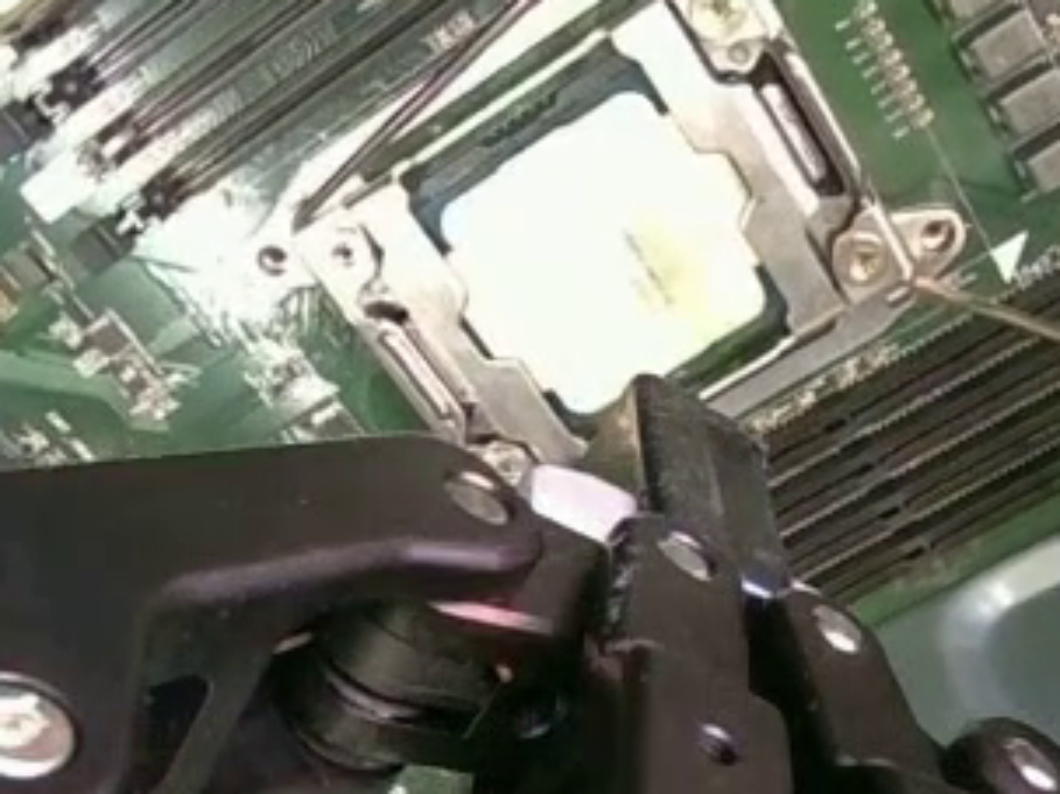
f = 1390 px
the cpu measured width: 49mm
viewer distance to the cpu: 223mm
